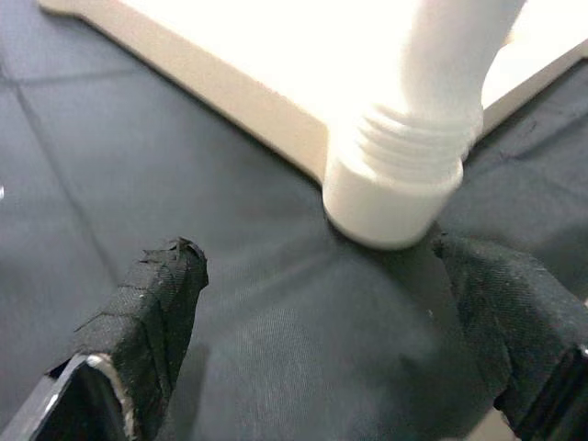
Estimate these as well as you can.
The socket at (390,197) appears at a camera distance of 0.142 meters.
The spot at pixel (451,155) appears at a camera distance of 0.129 meters.
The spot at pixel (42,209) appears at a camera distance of 0.155 meters.
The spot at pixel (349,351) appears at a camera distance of 0.129 meters.
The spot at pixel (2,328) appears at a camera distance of 0.118 meters.
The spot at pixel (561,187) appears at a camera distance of 0.211 meters.
